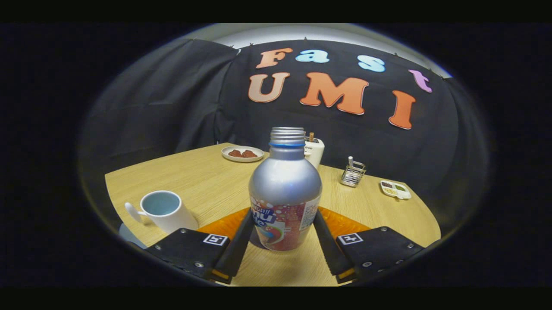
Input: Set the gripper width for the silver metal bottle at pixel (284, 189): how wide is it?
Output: 5.6cm
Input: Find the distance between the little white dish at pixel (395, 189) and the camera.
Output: 46.8cm
